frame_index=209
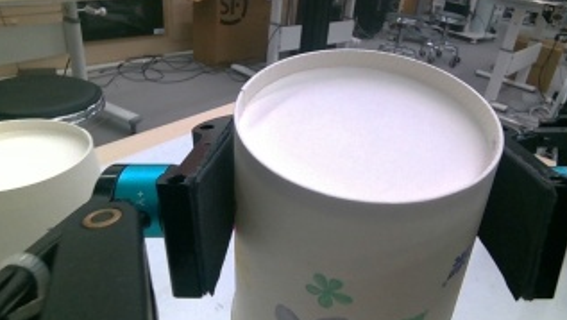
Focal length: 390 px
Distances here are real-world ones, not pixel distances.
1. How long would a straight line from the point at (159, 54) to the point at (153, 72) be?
38 cm
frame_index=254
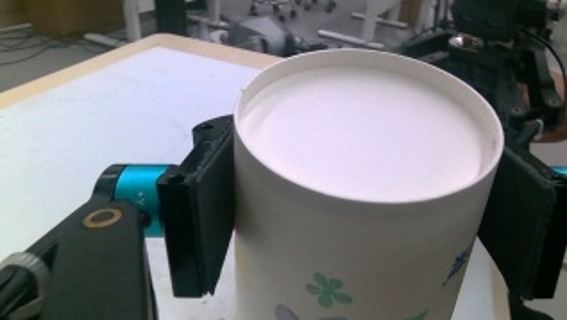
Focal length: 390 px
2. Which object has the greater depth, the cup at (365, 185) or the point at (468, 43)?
the point at (468, 43)
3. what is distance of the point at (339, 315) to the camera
8 cm
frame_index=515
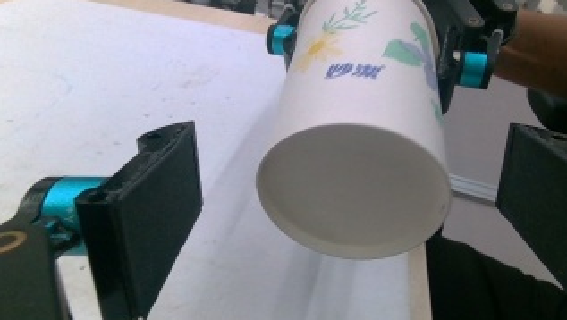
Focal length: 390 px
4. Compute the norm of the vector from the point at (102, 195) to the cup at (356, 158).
5 cm
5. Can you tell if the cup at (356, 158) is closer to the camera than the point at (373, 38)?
yes
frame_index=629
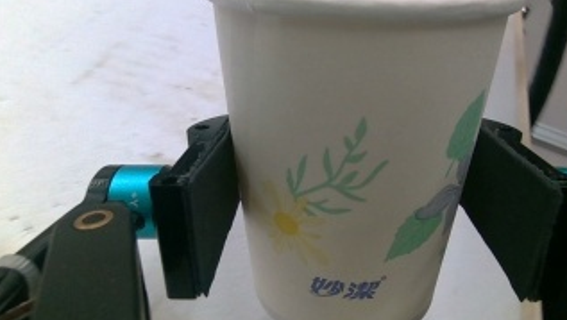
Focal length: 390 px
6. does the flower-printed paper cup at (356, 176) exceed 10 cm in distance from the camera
no
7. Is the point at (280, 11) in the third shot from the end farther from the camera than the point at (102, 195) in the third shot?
yes
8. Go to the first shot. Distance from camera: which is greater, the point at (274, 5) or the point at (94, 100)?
the point at (274, 5)
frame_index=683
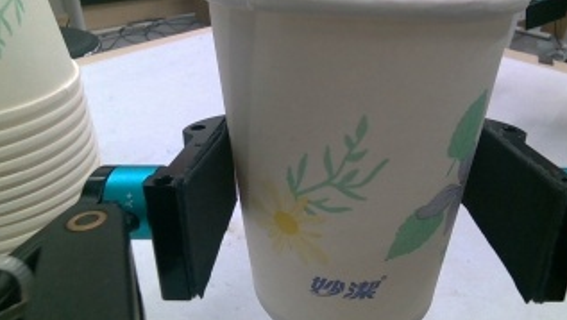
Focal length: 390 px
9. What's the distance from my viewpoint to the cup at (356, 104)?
6 cm
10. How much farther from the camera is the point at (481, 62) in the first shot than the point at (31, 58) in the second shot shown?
153 cm
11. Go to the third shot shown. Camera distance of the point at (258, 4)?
240 cm
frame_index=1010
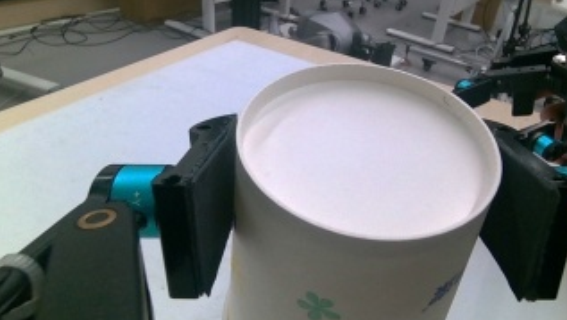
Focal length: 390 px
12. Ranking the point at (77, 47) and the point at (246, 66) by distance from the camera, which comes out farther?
the point at (77, 47)
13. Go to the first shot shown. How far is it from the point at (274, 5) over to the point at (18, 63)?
131 cm
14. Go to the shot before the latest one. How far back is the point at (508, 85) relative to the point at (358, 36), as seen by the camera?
37 cm
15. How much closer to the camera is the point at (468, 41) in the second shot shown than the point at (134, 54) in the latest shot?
187 cm
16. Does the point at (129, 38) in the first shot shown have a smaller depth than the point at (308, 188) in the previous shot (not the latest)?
no
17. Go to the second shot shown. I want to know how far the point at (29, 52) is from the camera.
219 cm
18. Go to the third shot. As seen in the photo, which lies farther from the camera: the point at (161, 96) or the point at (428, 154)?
the point at (161, 96)
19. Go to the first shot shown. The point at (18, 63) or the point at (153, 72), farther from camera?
the point at (153, 72)
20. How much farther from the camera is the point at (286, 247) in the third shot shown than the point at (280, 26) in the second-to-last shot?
18 cm
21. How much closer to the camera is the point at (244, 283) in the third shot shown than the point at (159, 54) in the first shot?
264 cm
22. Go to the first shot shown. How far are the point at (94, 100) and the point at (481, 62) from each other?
365 cm
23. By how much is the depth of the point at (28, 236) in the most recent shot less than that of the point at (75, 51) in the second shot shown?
196 cm
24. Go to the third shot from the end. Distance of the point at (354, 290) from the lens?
9 cm
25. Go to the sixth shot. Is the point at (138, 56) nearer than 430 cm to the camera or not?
yes
